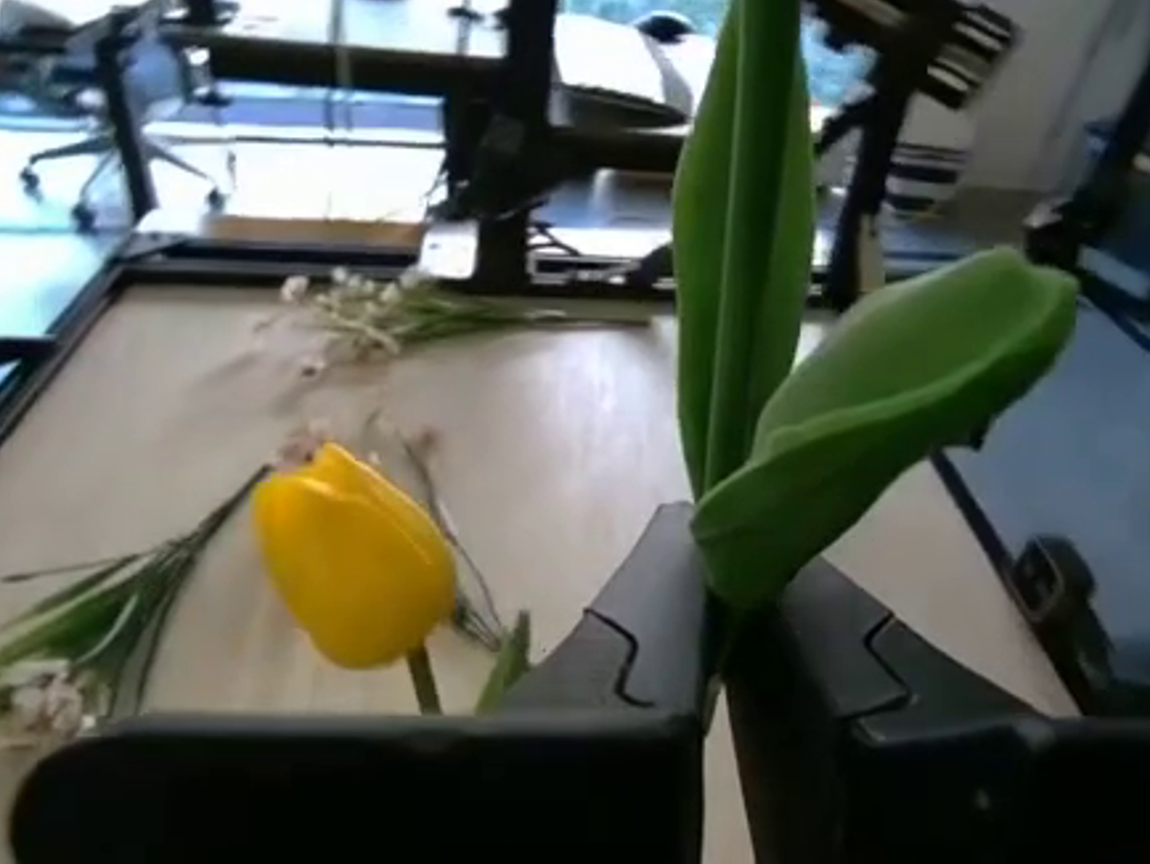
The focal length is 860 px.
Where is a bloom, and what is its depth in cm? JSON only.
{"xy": [351, 541], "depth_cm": 16.7}
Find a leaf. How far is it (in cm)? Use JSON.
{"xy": [952, 337], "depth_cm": 8.2}
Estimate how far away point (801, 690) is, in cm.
7.3
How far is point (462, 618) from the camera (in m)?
0.53
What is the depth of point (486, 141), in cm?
78.9
